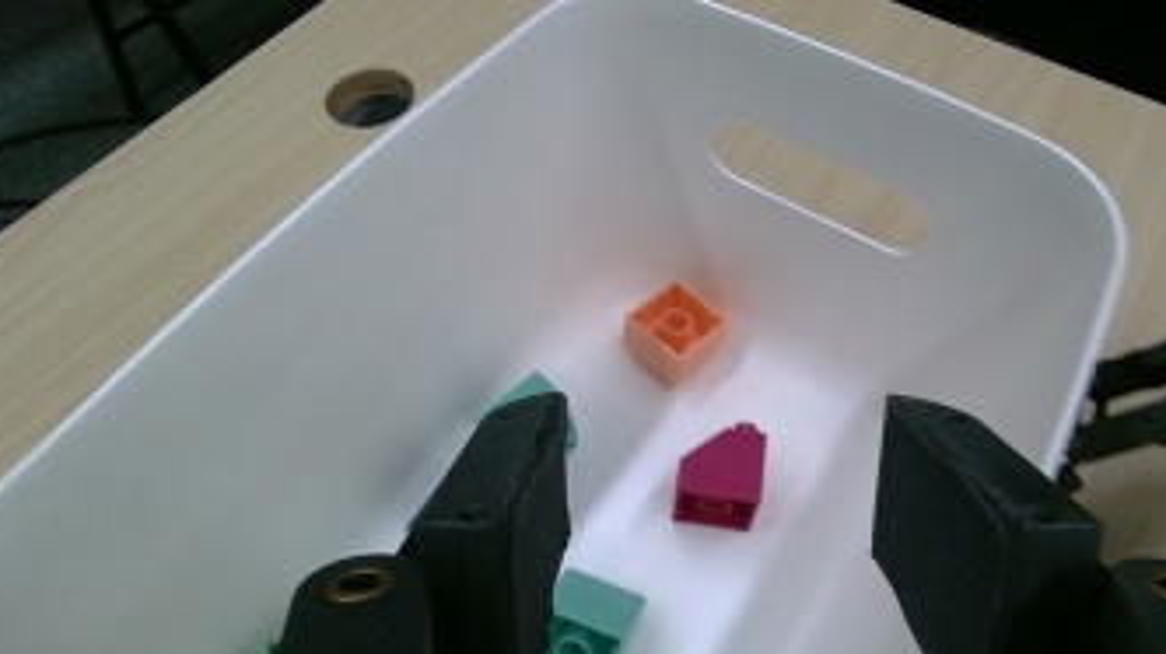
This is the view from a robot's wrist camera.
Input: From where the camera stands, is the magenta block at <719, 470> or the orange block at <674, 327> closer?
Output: the magenta block
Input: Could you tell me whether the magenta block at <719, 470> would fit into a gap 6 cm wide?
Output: yes
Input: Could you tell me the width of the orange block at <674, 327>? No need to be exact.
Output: 4 cm
